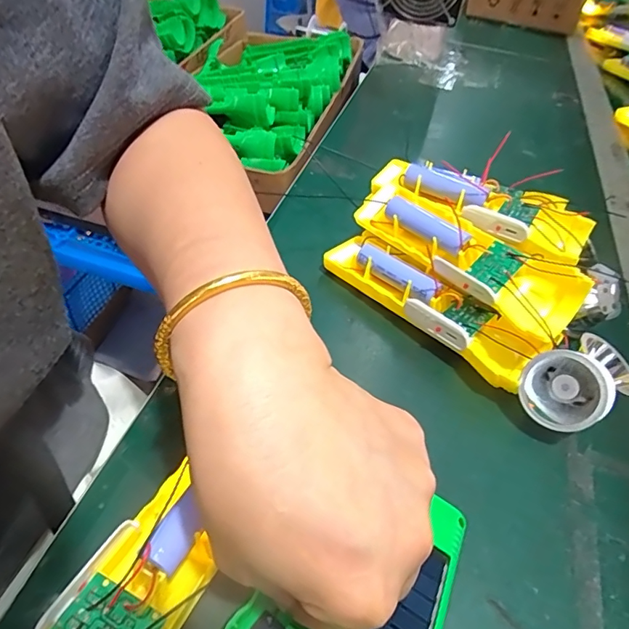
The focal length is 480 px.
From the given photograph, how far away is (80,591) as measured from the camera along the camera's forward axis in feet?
0.62

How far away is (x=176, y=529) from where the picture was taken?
0.669ft

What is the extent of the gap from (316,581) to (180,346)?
8.3 centimetres

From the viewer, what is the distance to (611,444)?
0.950ft

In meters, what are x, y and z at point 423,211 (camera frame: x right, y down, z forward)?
(0.077, -0.073, 0.341)

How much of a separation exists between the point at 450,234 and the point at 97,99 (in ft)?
0.73

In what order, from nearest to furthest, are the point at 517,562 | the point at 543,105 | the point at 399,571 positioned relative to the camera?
1. the point at 399,571
2. the point at 517,562
3. the point at 543,105

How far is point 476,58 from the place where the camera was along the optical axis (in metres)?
0.75

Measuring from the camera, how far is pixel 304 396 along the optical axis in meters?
0.15

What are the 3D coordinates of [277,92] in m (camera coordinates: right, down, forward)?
(-0.041, -0.251, 0.545)

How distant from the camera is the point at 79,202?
0.24 m

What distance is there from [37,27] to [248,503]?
201mm

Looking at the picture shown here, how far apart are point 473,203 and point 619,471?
201mm

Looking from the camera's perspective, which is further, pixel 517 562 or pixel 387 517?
pixel 517 562

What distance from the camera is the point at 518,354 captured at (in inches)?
12.11

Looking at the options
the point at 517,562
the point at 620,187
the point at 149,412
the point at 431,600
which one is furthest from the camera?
the point at 620,187

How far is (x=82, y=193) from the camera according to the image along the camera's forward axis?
23.5 centimetres

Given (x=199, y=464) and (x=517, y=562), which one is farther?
(x=517, y=562)

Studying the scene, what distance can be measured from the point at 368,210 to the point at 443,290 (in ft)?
0.28

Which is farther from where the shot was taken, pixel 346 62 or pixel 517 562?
pixel 346 62

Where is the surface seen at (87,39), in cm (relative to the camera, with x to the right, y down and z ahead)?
(-9.8, -11.9, 20.8)

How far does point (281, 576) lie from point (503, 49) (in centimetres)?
90.1

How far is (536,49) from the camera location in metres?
0.82
